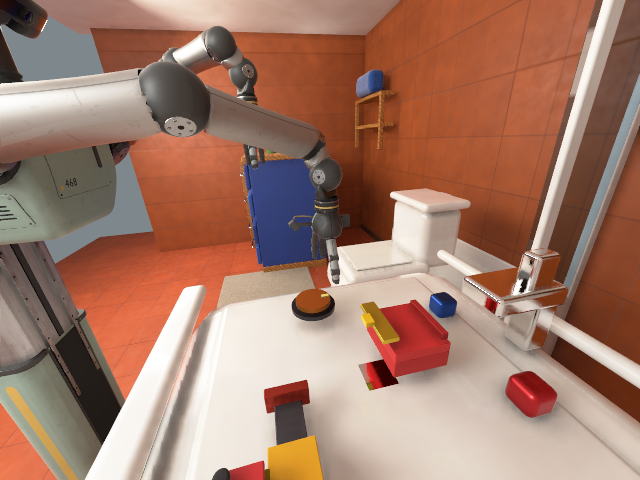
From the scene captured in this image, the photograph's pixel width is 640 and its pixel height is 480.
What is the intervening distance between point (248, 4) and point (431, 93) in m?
1.878

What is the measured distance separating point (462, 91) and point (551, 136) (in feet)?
2.519

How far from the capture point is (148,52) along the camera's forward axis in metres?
2.821

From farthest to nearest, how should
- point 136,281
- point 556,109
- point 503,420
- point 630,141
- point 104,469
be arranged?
1. point 136,281
2. point 556,109
3. point 630,141
4. point 503,420
5. point 104,469

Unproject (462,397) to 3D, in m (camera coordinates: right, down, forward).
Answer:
(0.283, 0.313, 0.503)

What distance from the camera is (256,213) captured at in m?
2.596

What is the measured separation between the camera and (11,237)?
49.5cm

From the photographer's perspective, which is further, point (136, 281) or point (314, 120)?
point (314, 120)

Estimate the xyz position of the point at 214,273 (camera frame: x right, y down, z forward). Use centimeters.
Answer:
(-122.4, 38.9, 294.0)

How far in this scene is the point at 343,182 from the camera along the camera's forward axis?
3833 millimetres

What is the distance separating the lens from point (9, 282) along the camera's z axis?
1.907 feet

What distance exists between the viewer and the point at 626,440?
429 mm

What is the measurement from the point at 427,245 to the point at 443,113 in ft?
4.047

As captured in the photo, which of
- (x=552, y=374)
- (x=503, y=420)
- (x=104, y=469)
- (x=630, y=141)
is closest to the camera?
(x=104, y=469)

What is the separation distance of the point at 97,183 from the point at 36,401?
1.853ft

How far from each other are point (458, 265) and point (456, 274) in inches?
52.07

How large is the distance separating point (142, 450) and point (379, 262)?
1.327 m

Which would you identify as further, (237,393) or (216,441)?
(237,393)

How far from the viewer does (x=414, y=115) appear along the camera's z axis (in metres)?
2.422

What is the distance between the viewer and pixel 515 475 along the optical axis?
15.20 inches

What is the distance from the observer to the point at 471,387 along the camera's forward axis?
1.712ft

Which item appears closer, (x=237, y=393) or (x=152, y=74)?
(x=152, y=74)

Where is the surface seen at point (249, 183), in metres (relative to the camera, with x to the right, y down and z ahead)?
(-0.700, -0.561, 2.517)
